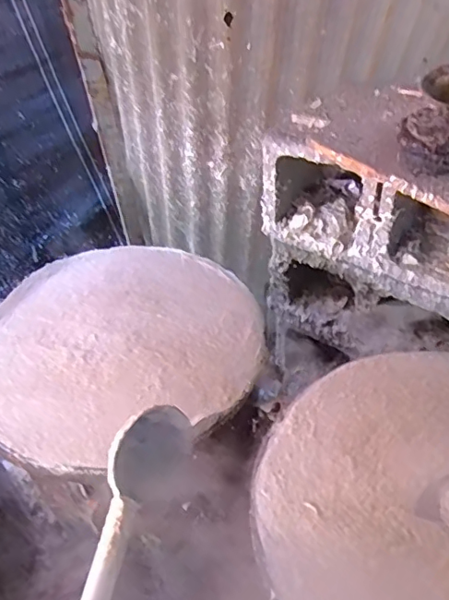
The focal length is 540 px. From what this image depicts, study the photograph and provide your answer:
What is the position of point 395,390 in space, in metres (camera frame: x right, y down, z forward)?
(0.196, 0.103, 0.622)

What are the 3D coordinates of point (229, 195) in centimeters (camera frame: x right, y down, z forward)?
(0.9, -21.3, 108.2)

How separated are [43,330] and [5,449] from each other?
166 mm

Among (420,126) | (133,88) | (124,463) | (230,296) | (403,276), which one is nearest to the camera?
(124,463)

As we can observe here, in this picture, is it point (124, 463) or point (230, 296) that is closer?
point (124, 463)

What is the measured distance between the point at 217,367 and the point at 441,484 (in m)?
0.275

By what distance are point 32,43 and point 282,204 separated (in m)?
0.890

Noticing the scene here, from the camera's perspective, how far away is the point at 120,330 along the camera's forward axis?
703 millimetres

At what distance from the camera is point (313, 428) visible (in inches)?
23.80

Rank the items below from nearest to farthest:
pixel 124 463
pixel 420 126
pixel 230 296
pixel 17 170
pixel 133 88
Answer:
pixel 124 463, pixel 420 126, pixel 230 296, pixel 133 88, pixel 17 170

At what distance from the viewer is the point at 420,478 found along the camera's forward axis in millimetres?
536

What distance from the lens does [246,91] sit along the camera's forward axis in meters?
0.900

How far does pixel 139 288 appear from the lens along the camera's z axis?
76.8 centimetres

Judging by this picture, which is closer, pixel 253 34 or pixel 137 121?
pixel 253 34

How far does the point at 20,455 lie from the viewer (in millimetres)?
600

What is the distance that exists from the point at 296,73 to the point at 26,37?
804mm

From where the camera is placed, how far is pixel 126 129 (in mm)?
1129

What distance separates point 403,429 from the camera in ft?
1.901

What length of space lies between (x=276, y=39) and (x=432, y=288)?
1.493ft

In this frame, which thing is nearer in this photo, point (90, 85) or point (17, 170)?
point (90, 85)

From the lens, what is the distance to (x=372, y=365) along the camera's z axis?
654mm

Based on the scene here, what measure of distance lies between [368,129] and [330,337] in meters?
0.402

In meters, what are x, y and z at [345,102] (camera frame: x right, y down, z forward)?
(0.194, -0.317, 0.858)
